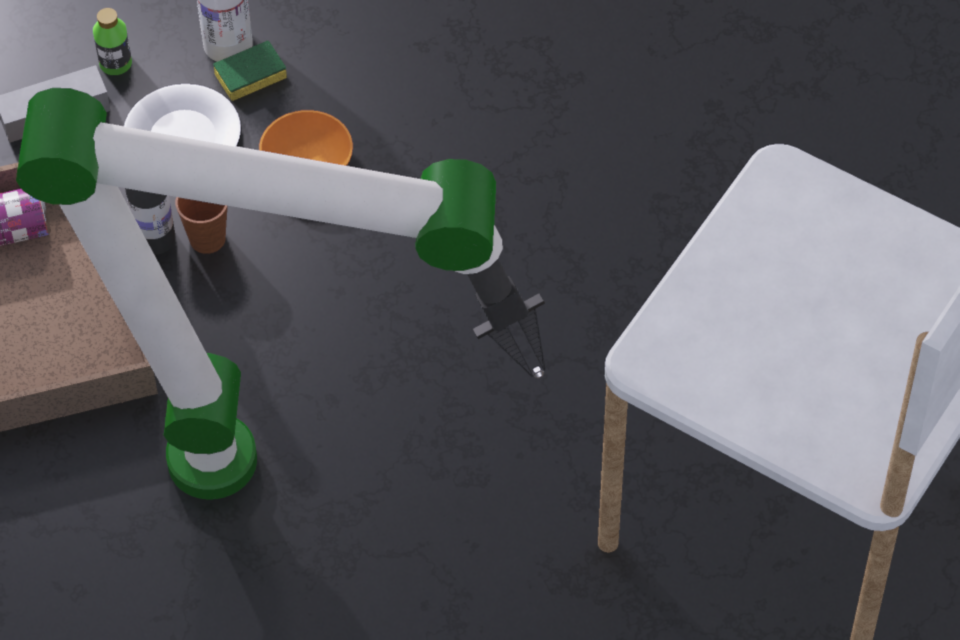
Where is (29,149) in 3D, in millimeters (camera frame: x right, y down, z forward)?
(-525, -199, 3300)

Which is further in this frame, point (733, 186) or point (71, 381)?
point (71, 381)

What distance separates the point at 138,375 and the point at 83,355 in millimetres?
125

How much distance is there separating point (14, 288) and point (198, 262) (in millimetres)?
269

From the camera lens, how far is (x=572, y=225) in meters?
4.170

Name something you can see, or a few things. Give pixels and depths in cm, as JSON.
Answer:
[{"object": "sponge", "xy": [250, 70], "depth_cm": 430.1}, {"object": "bottle", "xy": [112, 43], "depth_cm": 427.0}]

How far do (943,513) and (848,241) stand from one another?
1.666 feet

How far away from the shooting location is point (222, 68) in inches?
169.44

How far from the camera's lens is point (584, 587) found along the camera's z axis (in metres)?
3.839

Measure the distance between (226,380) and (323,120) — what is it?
58.8 cm

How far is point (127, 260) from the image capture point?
11.454 feet

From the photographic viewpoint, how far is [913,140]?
4251 mm

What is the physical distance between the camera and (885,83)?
431.1 cm

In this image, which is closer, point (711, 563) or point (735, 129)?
point (711, 563)

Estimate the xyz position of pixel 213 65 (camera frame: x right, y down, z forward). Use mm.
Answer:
(-409, -390, 4342)

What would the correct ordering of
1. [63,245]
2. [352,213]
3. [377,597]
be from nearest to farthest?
[352,213]
[377,597]
[63,245]

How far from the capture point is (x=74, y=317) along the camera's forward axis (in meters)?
4.085

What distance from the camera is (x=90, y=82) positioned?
426.6cm
